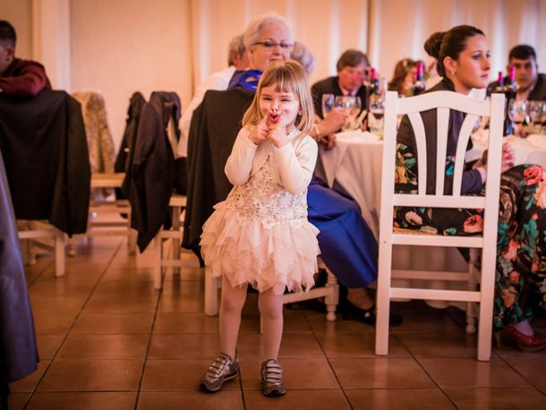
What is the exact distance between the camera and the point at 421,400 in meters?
2.13

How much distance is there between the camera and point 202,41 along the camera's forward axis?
19.1 ft

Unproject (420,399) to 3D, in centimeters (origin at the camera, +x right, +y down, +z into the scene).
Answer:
(44, 58, 214)

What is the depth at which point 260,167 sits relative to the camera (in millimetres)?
2139

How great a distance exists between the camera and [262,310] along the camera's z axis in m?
2.19

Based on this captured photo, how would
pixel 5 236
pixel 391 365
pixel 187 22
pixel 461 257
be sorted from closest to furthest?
pixel 5 236
pixel 391 365
pixel 461 257
pixel 187 22

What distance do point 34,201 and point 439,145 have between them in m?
2.06

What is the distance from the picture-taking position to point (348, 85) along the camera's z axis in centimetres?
453

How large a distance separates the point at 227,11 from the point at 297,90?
3959mm

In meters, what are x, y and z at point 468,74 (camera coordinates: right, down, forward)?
(0.73, -0.49, 2.68)

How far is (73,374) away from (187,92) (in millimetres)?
4002

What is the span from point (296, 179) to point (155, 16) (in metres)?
4.28

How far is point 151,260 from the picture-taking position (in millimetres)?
4143

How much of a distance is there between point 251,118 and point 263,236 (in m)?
0.37

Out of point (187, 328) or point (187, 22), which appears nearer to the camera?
point (187, 328)

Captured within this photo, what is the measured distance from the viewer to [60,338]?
2.64 meters

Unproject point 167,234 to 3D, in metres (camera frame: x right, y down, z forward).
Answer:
(-0.51, 0.14, 3.46)

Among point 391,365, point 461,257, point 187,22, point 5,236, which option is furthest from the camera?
point 187,22

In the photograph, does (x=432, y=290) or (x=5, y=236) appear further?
(x=432, y=290)

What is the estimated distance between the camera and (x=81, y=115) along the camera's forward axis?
3546 mm

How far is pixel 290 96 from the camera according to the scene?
2069 mm

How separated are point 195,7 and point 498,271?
3940mm

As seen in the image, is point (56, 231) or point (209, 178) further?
point (56, 231)
